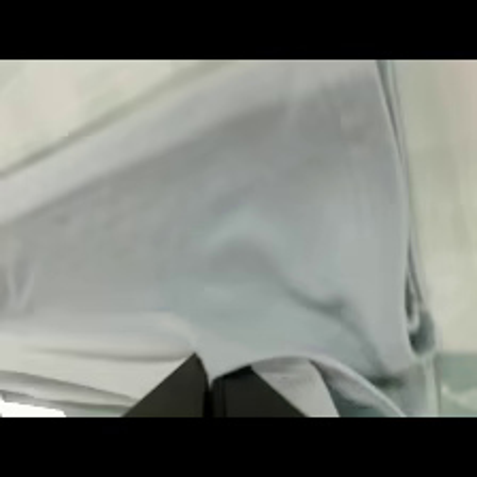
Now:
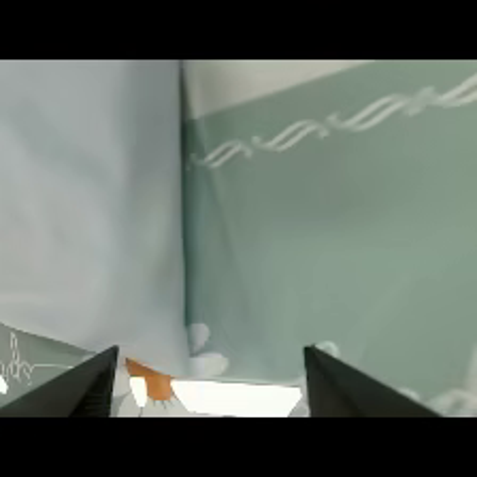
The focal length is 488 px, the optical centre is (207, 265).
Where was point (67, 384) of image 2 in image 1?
on the gripper
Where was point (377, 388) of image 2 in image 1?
on the gripper
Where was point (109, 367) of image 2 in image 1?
on the gripper
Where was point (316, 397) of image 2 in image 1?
on the gripper
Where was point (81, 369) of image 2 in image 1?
on the gripper
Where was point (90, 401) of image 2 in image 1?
on the gripper
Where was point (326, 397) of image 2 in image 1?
on the gripper
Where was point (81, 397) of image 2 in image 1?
on the gripper
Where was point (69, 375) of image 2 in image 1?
on the gripper
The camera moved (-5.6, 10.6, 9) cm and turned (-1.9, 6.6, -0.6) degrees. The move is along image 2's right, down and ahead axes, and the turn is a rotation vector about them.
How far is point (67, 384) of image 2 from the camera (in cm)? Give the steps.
Same point in image 1: it moves with the camera, so can't triangulate
Depth by eye ≈ 15.4 cm
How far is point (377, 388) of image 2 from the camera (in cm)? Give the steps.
Same point in image 1: it moves with the camera, so can't triangulate
Depth by eye ≈ 15.1 cm
